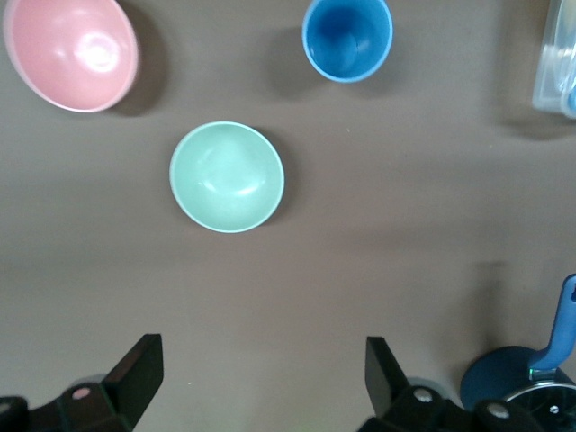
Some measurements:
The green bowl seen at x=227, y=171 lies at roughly 18 inches from the camera.
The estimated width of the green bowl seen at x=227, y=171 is 5 inches.
